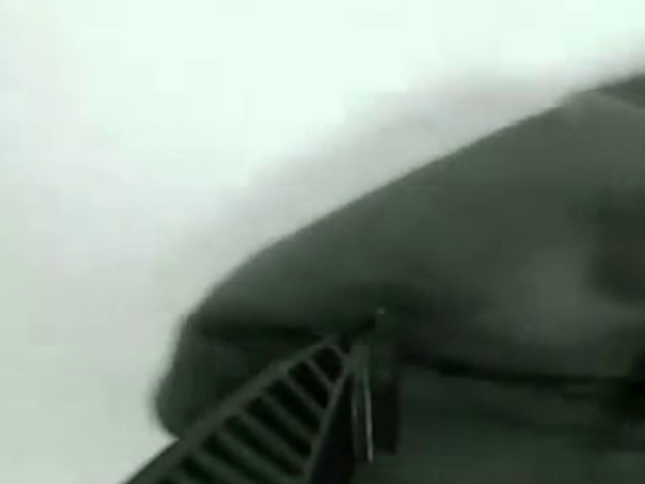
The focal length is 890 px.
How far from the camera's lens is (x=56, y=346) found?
0.550 ft

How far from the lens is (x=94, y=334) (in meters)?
0.17

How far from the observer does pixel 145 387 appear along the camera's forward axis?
16.7cm

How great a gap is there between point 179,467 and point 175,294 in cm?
6.1

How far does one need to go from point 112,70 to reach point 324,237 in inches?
1.70

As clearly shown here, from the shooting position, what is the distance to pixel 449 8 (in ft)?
0.44

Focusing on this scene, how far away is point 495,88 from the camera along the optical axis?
0.14m

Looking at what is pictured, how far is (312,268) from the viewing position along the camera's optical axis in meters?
0.14

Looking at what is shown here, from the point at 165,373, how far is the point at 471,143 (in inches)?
2.77

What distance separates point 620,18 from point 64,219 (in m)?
0.10

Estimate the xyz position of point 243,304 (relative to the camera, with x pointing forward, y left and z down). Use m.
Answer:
(0.148, 0.013, 0.010)

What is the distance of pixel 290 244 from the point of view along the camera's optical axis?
0.483 feet

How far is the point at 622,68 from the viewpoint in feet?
0.43

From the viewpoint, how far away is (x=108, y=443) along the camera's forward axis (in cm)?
17.3

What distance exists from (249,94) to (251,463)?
6.4 cm

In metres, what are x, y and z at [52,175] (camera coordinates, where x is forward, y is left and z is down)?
(0.156, 0.044, -0.011)

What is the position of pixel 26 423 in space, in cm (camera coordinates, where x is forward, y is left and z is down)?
(17.5, 5.4, 3.3)
